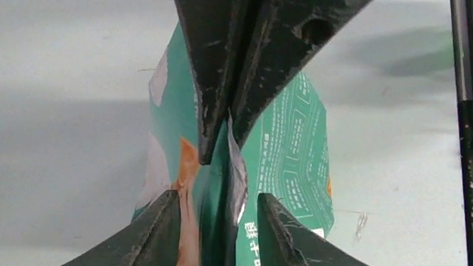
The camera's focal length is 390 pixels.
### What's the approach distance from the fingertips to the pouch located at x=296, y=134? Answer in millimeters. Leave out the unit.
90

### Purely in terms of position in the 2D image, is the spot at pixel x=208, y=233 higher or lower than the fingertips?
lower

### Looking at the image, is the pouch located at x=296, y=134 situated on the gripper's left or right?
right

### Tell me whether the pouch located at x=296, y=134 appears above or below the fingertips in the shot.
above

